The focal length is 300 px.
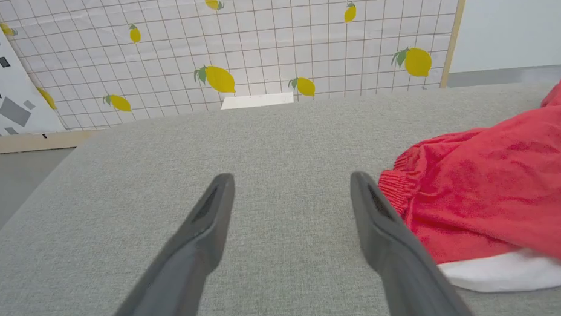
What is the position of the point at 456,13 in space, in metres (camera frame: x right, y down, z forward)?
(0.477, -0.393, 0.788)

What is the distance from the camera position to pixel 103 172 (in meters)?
0.33

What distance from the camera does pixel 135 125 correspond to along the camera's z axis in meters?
0.43

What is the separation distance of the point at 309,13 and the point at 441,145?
68.6 cm

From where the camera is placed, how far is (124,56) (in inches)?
34.01

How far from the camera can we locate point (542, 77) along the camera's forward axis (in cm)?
108.1

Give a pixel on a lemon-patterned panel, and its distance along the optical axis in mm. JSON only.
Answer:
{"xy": [257, 32], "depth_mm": 823}

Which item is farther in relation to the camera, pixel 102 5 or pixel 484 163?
pixel 102 5

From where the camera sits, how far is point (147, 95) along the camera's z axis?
37.17 inches

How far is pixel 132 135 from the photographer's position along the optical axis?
397 mm

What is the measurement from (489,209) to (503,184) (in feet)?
0.07

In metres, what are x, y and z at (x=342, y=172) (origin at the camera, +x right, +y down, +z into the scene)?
(0.058, 0.013, 0.273)

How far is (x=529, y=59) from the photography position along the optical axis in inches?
41.66

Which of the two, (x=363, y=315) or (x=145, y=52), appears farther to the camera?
(x=145, y=52)

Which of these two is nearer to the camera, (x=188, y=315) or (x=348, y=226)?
(x=188, y=315)

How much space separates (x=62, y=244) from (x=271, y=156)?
20.4 cm

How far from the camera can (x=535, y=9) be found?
95.3cm

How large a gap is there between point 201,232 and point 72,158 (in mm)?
397
